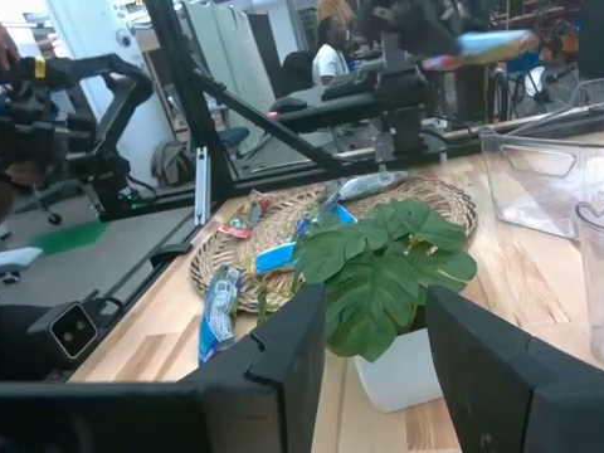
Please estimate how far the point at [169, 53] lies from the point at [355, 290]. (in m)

My estimate is 0.663 metres.

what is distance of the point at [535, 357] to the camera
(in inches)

Somewhere near 2.5 inches.

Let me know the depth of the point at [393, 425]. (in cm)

26.2 centimetres or so.

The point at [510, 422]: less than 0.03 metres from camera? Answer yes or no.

No

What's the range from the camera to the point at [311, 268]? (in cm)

Its depth is about 22.4 centimetres.

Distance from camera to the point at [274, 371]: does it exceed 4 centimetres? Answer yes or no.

Yes

